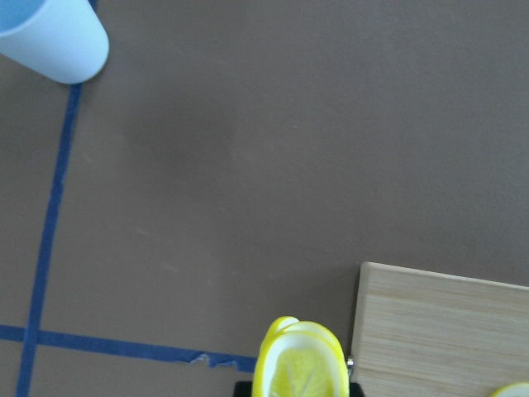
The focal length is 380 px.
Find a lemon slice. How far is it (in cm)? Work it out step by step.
Position in the image: (300, 361)
Edges: (259, 357), (343, 357)
Size in pixels = 343 − 259 = 84 px
Actual size ≈ 3.1 cm
Distance = focal length × actual size ÷ size in pixels = 380 × 3.1 ÷ 84 = 14.0 cm
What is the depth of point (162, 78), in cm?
29.7
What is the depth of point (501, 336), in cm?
23.7
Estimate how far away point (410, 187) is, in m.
0.27
